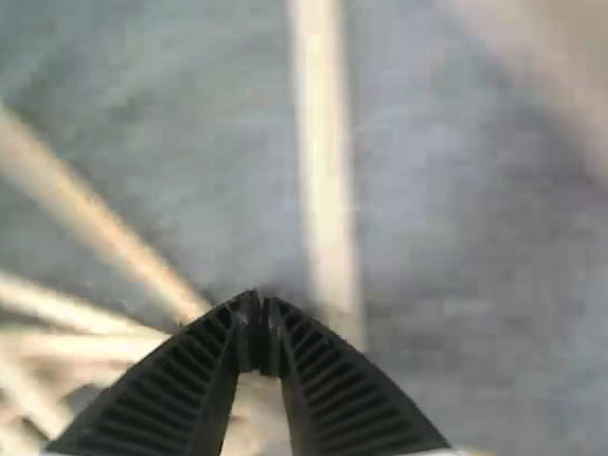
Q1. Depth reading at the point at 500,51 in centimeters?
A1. 12.8 cm

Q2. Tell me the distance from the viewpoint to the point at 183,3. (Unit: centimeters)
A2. 12.5 cm

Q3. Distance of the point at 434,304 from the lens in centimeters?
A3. 13.9 cm

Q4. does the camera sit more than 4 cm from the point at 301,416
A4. Yes

